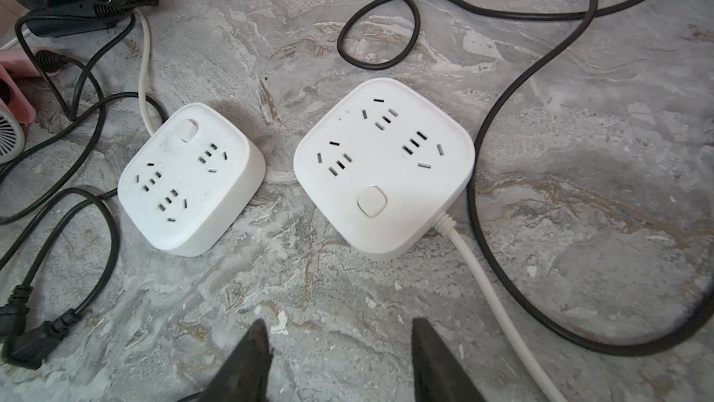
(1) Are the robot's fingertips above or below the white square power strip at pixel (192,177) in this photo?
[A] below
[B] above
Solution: [A]
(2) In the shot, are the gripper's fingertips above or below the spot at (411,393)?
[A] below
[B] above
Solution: [B]
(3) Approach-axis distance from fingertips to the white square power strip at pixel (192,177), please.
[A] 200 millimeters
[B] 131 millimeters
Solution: [B]
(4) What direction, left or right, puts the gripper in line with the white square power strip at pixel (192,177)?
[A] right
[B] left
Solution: [B]
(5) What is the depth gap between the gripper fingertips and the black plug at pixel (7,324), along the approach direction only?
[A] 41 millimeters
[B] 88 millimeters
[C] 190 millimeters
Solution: [B]
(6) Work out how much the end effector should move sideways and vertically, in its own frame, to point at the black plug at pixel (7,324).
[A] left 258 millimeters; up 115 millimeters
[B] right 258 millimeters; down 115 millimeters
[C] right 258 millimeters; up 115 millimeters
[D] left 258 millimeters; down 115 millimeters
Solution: [D]
